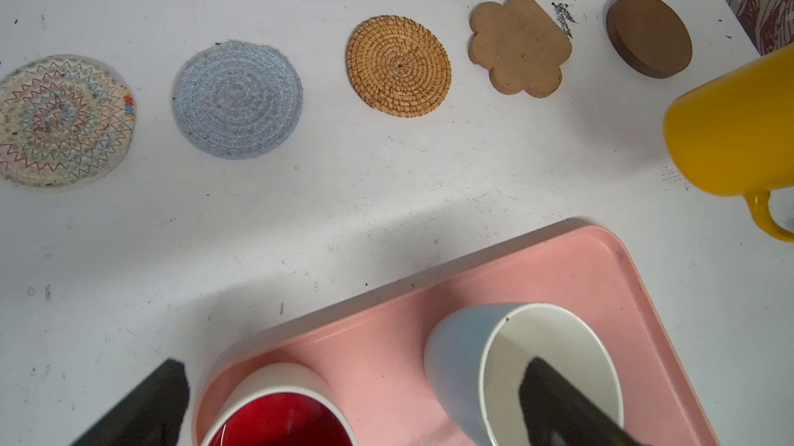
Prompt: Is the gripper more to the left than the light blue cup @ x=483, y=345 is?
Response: Yep.

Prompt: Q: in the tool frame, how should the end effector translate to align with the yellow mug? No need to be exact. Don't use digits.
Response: Right: twenty-six centimetres, then up: one centimetre.

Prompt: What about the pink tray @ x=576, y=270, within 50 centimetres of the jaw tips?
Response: Yep.

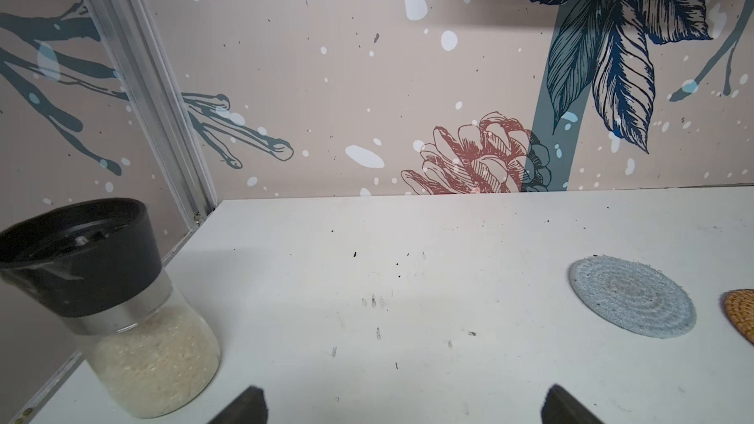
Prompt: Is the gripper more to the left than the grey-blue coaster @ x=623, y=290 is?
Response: Yep.

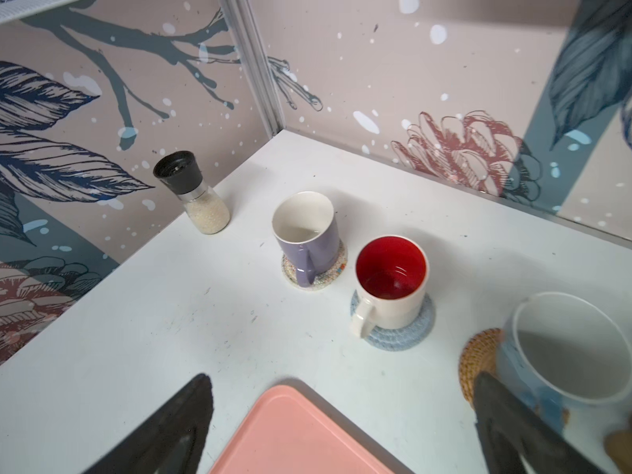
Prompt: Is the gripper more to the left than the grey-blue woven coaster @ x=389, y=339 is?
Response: Yep.

